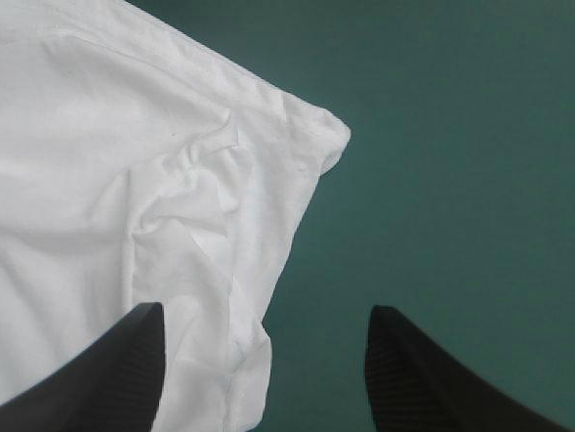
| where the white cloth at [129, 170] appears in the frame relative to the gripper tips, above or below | above |
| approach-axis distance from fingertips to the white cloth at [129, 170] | 169mm |
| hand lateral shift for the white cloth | left: 79mm |
